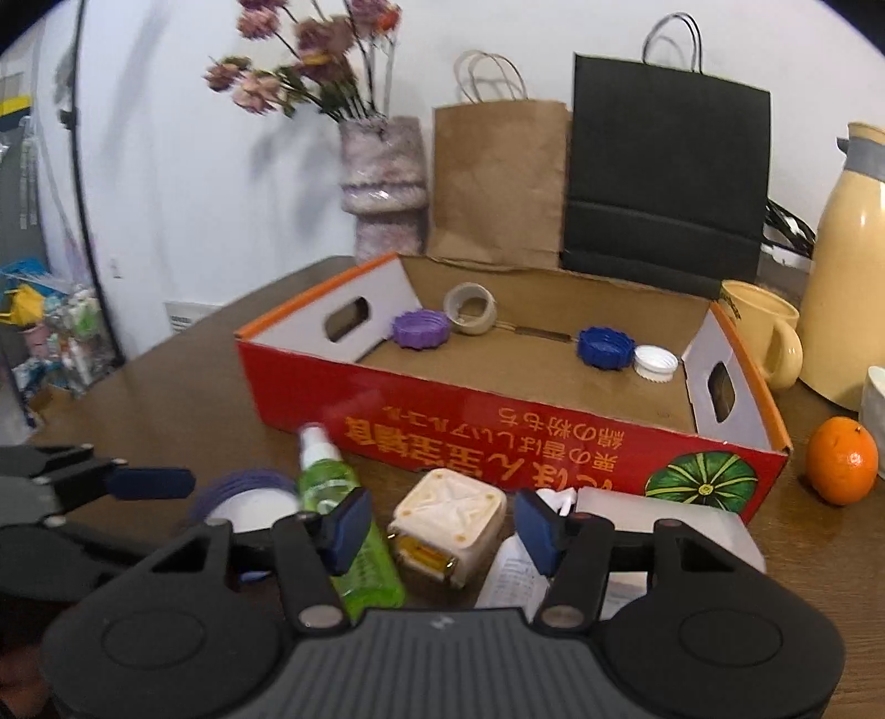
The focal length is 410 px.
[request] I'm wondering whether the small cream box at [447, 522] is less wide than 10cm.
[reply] Yep.
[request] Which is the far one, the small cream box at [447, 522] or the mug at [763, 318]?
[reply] The mug, it's more distant.
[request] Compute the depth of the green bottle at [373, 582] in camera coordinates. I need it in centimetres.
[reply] About 15.4cm from the camera.
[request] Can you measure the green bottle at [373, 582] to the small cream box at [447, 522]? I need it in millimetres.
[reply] My estimate is 42mm.
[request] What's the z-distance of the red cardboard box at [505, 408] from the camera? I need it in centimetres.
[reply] Roughly 19.1cm.
